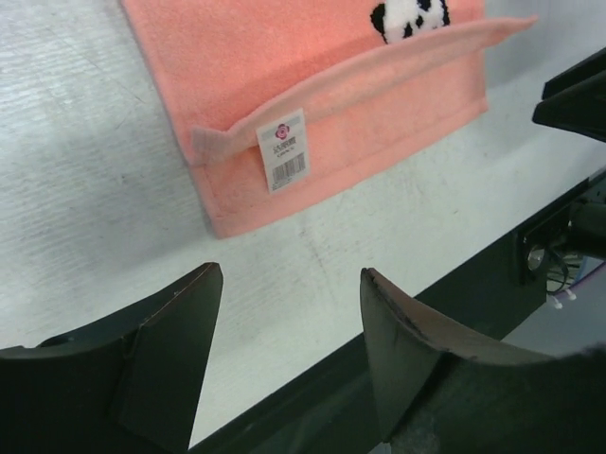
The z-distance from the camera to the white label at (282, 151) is 23cm.
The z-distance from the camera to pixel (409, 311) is 10cm.
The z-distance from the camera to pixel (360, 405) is 33cm.
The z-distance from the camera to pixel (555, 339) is 50cm.
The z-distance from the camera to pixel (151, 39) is 18cm.
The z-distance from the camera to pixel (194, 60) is 19cm.
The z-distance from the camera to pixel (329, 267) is 27cm.
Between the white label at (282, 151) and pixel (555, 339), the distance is 49cm.
